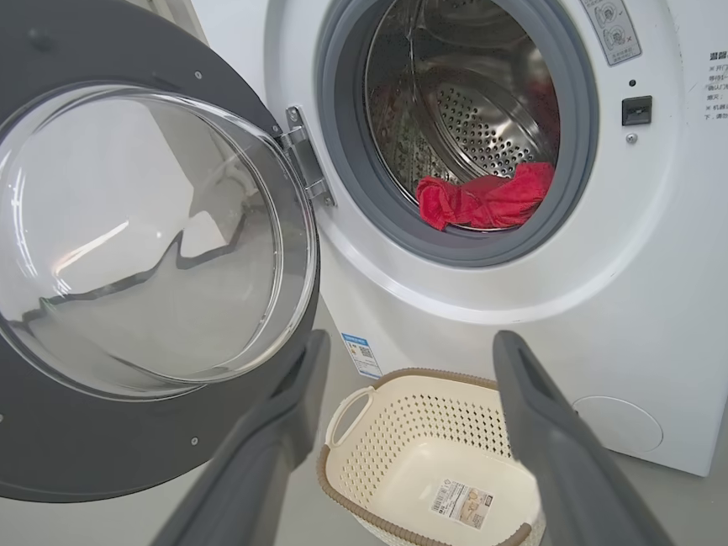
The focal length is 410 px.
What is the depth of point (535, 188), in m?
0.47
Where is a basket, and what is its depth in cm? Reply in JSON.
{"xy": [419, 470], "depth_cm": 60.2}
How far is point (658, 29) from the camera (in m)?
0.28
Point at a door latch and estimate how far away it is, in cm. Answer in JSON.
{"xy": [299, 151], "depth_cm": 51.4}
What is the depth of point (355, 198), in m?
0.54
